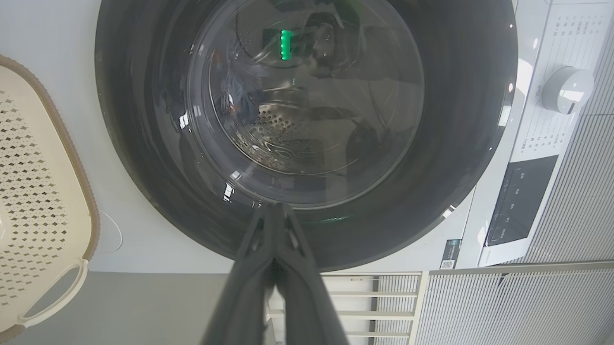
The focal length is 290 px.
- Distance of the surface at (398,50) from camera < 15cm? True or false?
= False.
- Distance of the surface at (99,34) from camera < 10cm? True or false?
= False.
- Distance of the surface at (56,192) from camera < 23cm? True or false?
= False.
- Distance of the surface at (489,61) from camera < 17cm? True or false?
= False.
